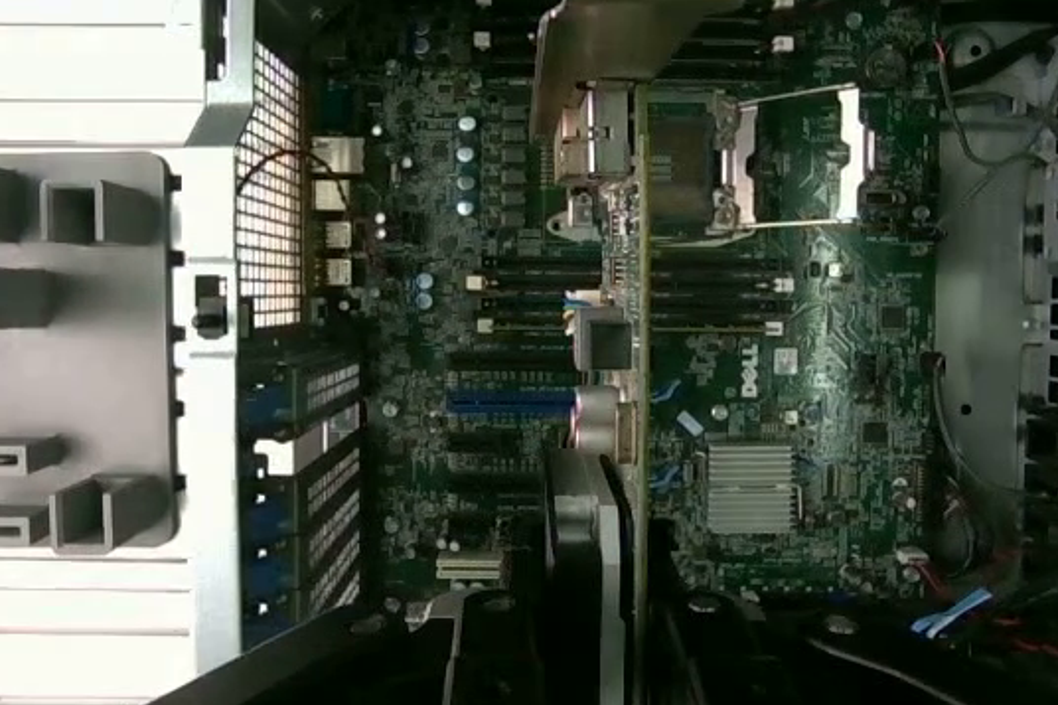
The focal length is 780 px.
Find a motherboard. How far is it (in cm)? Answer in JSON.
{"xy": [756, 251], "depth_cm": 38.5}
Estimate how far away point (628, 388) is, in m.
0.141
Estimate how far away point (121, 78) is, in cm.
40.6
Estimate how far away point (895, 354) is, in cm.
38.7
